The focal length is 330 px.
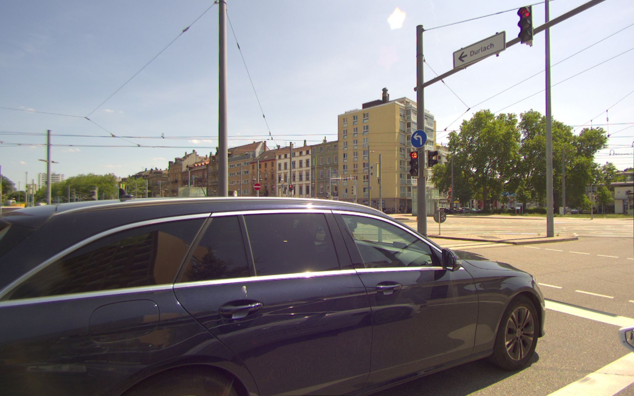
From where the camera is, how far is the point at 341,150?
77.9 m

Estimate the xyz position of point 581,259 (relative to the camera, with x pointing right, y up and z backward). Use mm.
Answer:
(6905, -1503, -8565)

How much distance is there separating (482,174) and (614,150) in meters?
39.3

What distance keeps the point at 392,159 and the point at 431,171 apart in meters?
15.6

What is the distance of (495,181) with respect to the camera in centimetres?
6644

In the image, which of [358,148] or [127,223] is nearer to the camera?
[127,223]

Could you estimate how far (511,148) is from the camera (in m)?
64.4

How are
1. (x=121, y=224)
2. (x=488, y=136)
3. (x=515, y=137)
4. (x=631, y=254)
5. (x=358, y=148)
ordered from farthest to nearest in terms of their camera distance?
(x=358, y=148)
(x=515, y=137)
(x=488, y=136)
(x=631, y=254)
(x=121, y=224)

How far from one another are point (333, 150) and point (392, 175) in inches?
694

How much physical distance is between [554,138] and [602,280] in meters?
70.7

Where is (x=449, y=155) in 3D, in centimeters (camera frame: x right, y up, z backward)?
(2497, 831, -6227)

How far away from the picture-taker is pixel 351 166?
75.8m

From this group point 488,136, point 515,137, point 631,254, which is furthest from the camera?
point 515,137

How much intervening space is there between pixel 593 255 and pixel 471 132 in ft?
202

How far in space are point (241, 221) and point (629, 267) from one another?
9829mm

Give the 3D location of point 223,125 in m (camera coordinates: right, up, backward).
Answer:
(-2.72, 2.01, -9.16)

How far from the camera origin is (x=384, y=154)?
69558 mm

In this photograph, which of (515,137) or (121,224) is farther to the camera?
(515,137)

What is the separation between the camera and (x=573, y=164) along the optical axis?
6222 centimetres

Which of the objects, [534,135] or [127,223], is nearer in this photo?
[127,223]

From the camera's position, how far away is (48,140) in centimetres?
2604

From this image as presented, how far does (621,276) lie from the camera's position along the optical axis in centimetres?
665

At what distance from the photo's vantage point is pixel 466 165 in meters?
63.4
